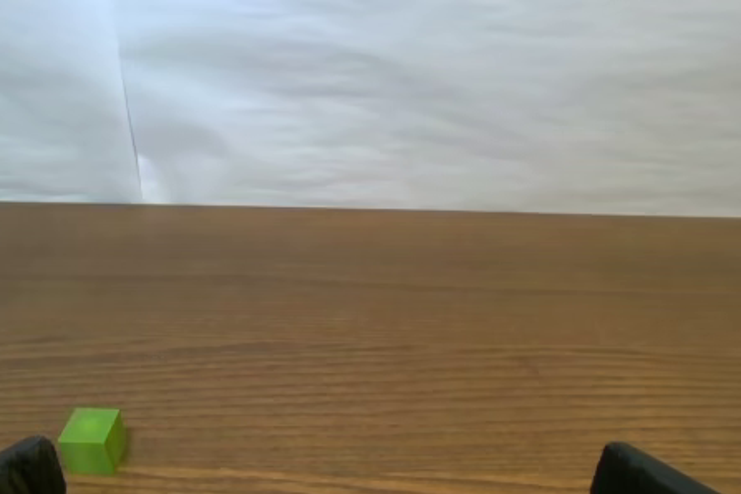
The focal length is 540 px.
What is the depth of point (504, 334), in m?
0.437
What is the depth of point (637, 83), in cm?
55.7
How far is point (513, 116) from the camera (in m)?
0.582
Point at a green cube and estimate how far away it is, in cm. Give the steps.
Location: (92, 441)
Endpoints: (58, 440), (126, 440)
Size in pixels = 126 - 58 = 68 px
Physical size ≈ 3.7 cm
Depth = focal length * physical size / size in pixels = 540 * 3.7 / 68 = 29.4 cm
